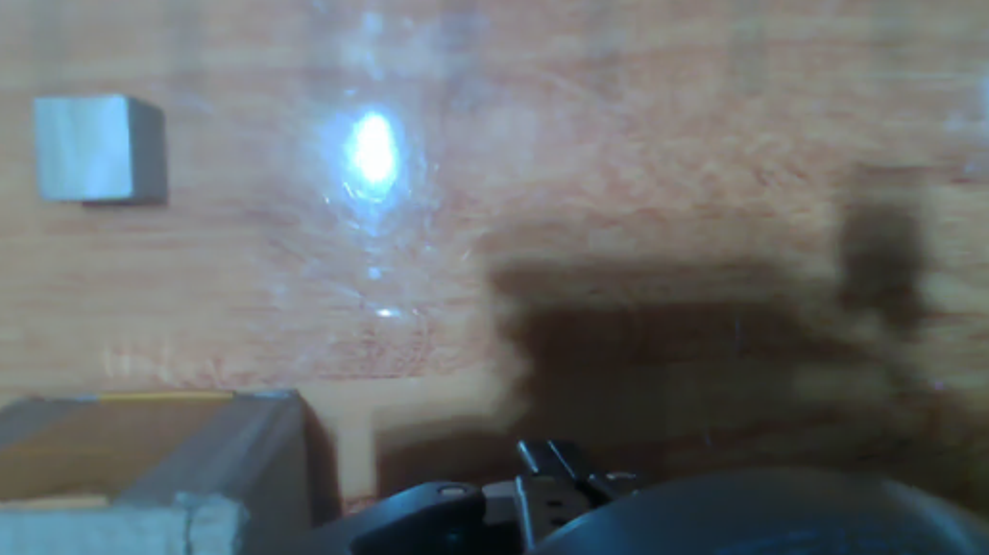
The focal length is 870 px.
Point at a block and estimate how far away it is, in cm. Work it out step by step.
Location: (102, 146)
Opposite edges: (37, 148), (166, 148)
Apparent size = 166 - 37 = 129 px
Real size: about 3.9 cm
Depth = focal length * real size / apparent size = 870 * 3.9 / 129 = 26.3 cm
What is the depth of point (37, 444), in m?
0.233
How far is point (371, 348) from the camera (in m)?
0.290
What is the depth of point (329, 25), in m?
0.282
